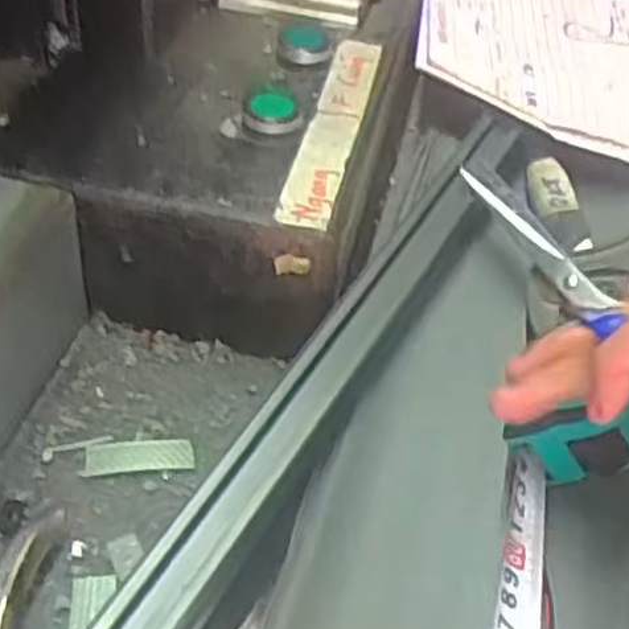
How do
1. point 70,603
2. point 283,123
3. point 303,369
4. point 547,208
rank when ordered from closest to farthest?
point 70,603
point 303,369
point 283,123
point 547,208

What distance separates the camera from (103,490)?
14.90 inches

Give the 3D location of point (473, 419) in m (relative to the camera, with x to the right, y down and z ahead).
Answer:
(0.069, 0.045, 0.396)

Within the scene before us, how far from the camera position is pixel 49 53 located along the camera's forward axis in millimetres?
462

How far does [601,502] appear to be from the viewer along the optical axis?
1.144ft

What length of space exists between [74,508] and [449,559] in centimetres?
15.0

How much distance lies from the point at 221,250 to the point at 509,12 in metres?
0.293

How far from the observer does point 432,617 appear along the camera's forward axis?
1.073ft

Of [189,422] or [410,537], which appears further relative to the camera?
[189,422]

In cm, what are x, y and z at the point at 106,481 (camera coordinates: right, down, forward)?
(-8.6, 6.9, 38.1)

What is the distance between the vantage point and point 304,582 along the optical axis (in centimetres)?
33.2

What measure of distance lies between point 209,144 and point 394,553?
0.649 feet

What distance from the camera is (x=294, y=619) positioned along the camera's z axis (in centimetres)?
32.1

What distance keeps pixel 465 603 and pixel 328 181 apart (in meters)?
0.189

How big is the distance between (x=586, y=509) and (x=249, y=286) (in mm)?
171

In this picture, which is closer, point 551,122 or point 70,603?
point 70,603

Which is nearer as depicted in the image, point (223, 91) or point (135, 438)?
point (135, 438)

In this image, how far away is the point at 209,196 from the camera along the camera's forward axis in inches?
15.59

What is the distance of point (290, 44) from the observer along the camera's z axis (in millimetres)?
474

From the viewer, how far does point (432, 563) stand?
34.6 cm

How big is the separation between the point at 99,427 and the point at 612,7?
17.80 inches

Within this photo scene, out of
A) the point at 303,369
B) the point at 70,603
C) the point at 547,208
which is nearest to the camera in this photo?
the point at 70,603

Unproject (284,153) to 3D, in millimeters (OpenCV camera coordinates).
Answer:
(-13, -73, 425)
